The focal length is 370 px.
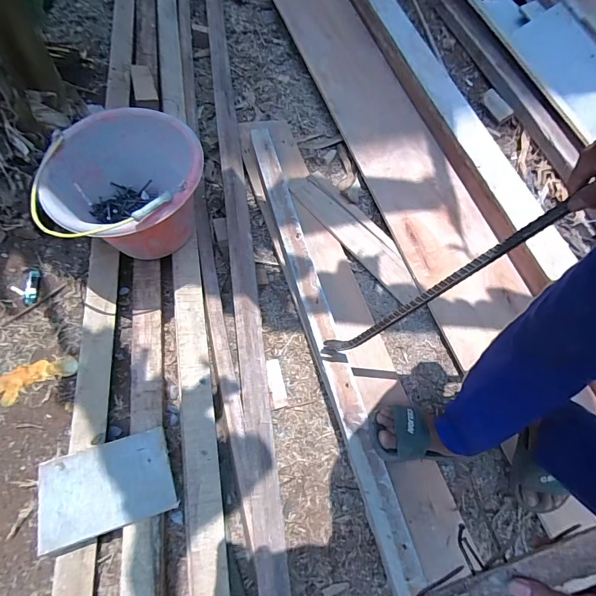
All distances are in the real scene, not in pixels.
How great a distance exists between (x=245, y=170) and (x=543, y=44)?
116.6cm

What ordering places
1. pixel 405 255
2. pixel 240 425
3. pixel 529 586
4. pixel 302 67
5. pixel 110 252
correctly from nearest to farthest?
pixel 529 586
pixel 240 425
pixel 110 252
pixel 405 255
pixel 302 67

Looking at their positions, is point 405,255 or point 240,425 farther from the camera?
point 405,255

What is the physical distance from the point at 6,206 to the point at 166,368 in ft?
1.628

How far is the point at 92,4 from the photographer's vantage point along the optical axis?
51.54 inches

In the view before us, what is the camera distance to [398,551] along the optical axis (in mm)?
671

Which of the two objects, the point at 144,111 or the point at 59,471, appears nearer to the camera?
the point at 59,471

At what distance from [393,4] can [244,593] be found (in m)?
1.821

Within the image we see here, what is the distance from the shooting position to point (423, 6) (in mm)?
1453

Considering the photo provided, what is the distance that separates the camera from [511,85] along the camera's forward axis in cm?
129.4

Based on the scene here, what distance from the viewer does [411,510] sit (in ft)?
2.491

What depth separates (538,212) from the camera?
1.178 m

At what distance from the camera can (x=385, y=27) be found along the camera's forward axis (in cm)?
128.7

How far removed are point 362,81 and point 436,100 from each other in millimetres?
247

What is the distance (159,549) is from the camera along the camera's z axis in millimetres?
600

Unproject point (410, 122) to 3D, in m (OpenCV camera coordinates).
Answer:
(0.358, -0.560, 1.182)

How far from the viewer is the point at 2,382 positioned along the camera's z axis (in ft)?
2.321

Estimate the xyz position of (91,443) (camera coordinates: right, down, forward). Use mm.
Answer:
(-366, 258, 658)

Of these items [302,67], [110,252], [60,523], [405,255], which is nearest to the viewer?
[60,523]

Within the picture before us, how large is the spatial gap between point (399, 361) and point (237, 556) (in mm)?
530

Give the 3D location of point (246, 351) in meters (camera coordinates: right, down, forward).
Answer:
(-0.105, 0.110, 0.764)

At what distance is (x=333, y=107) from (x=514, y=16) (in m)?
0.836

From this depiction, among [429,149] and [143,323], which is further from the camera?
[429,149]
